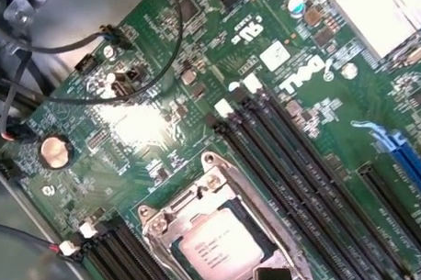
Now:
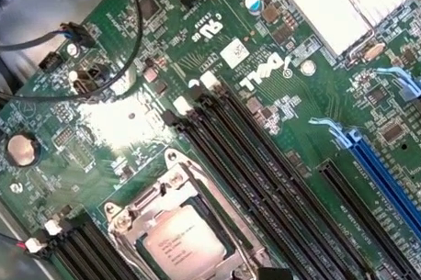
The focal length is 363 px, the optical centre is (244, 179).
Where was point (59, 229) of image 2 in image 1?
[94, 231]
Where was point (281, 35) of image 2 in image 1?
[323, 38]
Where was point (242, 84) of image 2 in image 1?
[281, 86]
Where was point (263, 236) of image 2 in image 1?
[301, 239]
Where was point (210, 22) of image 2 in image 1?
[250, 24]
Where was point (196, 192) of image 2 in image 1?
[233, 195]
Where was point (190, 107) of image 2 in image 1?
[232, 110]
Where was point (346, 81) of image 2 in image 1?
[387, 84]
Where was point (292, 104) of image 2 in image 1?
[333, 107]
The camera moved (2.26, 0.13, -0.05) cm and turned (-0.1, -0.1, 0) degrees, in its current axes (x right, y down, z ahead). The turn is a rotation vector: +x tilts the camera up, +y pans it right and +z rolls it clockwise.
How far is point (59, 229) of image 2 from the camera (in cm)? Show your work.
Match in image 1: (94, 231)
Lens distortion: small
Without the rotation = (94, 231) rotated by (0.1, 0.1, 0) degrees = (95, 230)
Parallax in x = 95 - 59 = 36 px
Pixels from centre = 95 - 244 = -149 px
Depth = (focal length · move right - pixels from centre · move ahead) / parallax = (363 · 2.26 - (-149) · (-0.05)) / 36 = (820.38 - 7.45) / 36 = 812.93 / 36 = 22.6 cm
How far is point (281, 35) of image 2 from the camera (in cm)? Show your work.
Match in image 1: (323, 38)
Lens distortion: small
Without the rotation = (323, 38) rotated by (0.1, 0.1, 0) degrees = (324, 37)
Parallax in x = 324 - 281 = 43 px
Pixels from centre = 324 - 244 = 80 px
Depth = (focal length · move right - pixels from centre · move ahead) / parallax = (363 · 2.26 - 80 · (-0.05)) / 43 = (820.38 - (-4)) / 43 = 824.38 / 43 = 19.2 cm
